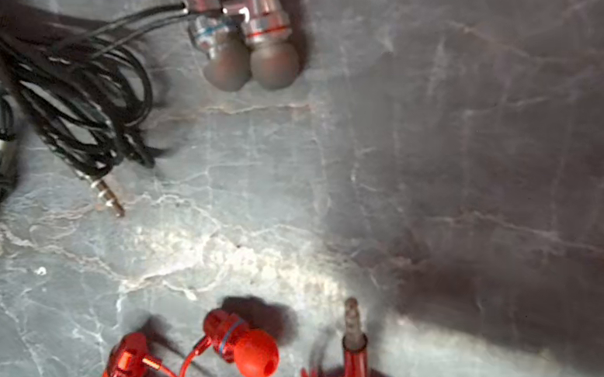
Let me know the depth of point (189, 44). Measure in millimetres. 140
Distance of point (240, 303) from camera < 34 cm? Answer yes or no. yes
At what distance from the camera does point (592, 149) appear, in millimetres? 117
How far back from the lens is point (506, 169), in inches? 4.8
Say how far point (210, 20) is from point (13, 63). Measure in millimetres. 60
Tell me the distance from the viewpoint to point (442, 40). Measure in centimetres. 12.1
